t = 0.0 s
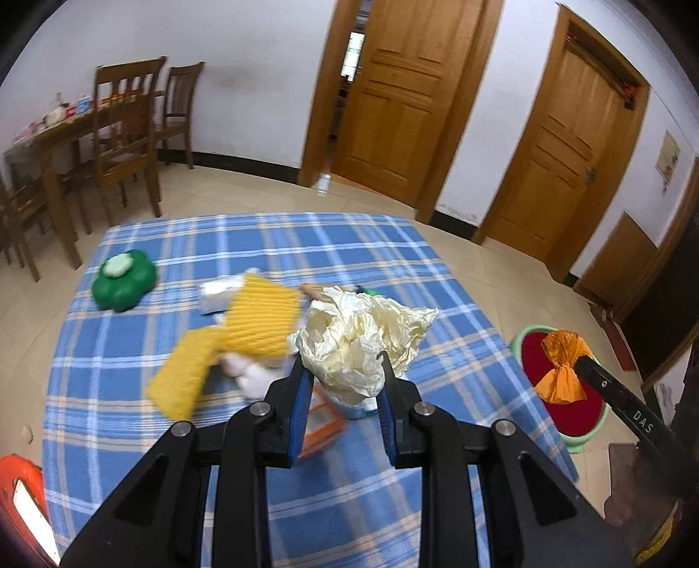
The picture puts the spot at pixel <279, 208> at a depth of 154.3 centimeters.
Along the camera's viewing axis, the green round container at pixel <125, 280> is 22.7 centimeters out.
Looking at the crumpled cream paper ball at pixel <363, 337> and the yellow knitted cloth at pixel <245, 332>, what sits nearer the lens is the crumpled cream paper ball.
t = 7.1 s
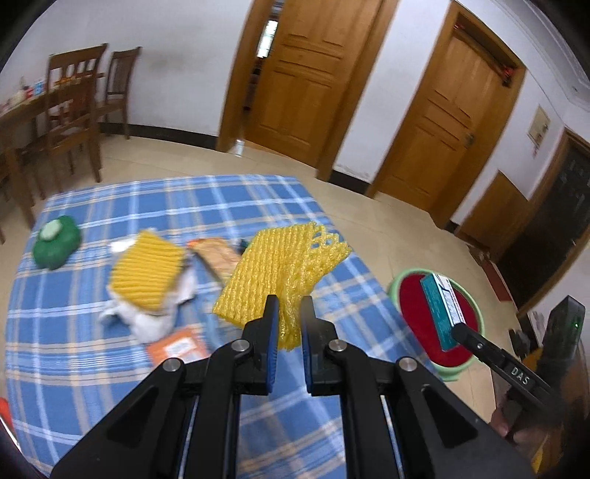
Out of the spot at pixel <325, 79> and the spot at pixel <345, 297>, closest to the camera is the spot at pixel <345, 297>.
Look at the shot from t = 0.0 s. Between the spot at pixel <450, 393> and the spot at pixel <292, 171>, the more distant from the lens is the spot at pixel <292, 171>.
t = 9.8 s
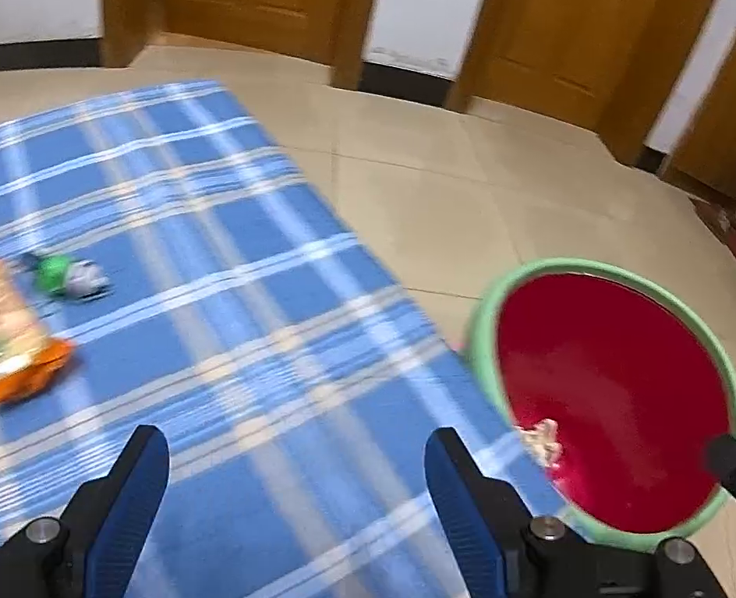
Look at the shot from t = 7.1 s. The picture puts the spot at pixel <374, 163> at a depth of 166.5 centimeters.
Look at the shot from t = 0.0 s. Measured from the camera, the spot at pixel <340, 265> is 36.2 centimeters away.
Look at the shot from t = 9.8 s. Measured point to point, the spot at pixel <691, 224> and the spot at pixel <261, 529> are 223.8 centimeters apart.
